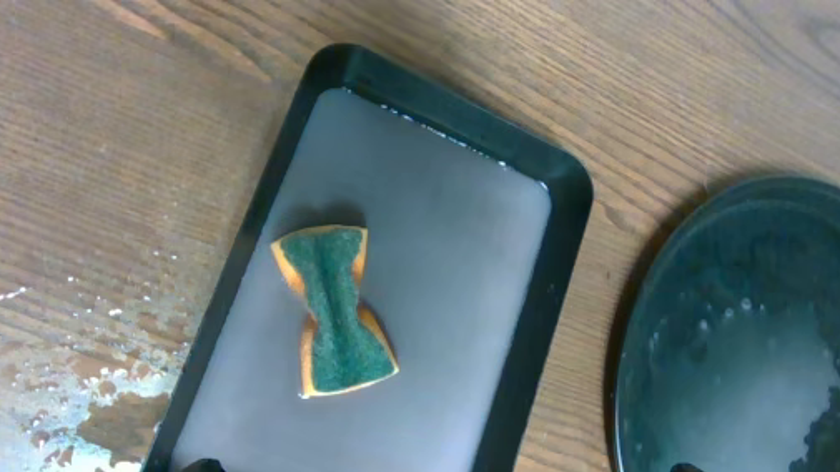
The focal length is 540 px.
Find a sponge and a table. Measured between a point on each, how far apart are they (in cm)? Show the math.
Sponge: pixel (338, 313), depth ≈ 29.3 cm
Table: pixel (60, 200), depth ≈ 28.2 cm
Offset across the image ≈ 15.7 cm
Depth offset = 29.3 − 28.2 = 1.1 cm
Straight-line distance = √(offset across the image² + depth offset²) = √(15.7² + 1.1²) = 15.7 cm
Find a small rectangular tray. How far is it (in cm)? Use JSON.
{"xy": [431, 316], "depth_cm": 34.1}
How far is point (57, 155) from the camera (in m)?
0.283
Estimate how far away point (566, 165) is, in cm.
34.5
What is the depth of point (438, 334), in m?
0.341
